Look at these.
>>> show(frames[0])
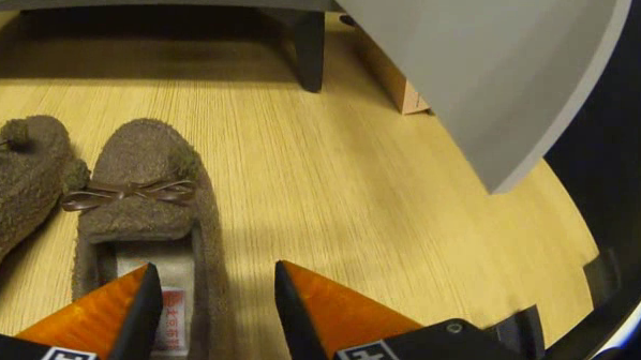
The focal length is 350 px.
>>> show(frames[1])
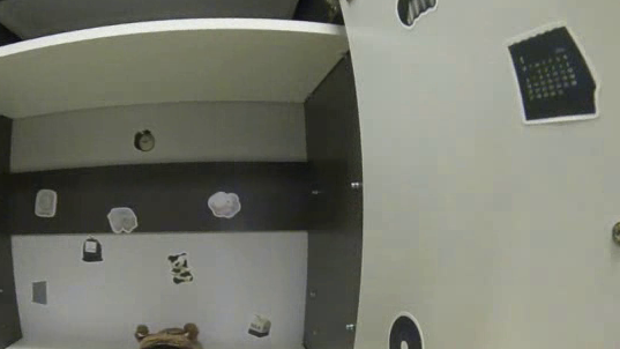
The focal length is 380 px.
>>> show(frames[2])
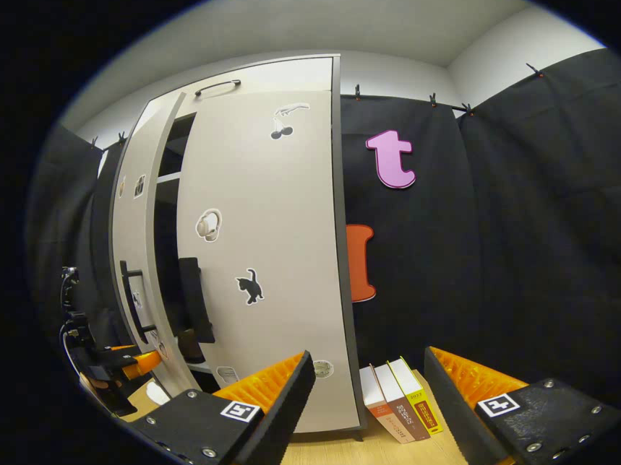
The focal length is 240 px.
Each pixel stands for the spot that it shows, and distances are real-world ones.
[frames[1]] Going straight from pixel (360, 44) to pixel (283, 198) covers 38.6 cm.
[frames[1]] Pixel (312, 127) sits 60.7 cm from the camera.
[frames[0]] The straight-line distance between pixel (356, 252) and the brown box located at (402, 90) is 23.4 cm.
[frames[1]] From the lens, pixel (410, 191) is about 25.5 cm away.
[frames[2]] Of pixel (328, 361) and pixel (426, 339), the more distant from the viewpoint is pixel (426, 339).
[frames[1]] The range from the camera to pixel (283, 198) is 65.2 cm.
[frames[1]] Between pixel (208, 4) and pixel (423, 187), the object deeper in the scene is pixel (208, 4).
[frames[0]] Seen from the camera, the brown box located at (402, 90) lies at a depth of 40.7 cm.
